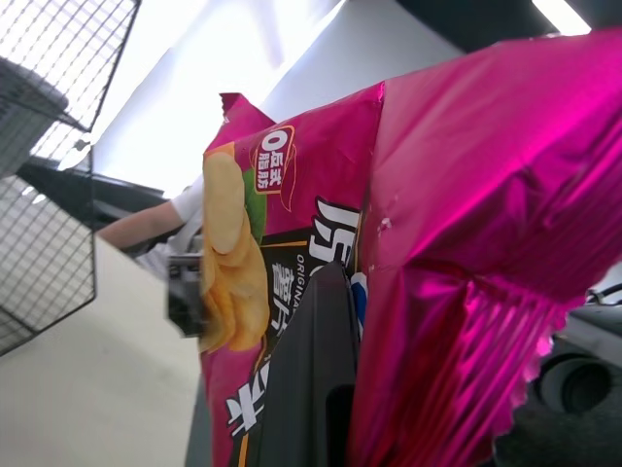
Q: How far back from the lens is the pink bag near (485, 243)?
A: 6.0cm
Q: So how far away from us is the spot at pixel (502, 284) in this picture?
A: 6.4cm
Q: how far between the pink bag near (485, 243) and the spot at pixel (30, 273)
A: 56.4cm
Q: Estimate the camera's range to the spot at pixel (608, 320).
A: 22.0cm
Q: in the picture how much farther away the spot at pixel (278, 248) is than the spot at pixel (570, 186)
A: 6.9cm
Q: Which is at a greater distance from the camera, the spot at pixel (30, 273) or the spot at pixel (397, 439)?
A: the spot at pixel (30, 273)
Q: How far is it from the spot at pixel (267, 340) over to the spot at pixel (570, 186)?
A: 9.9cm
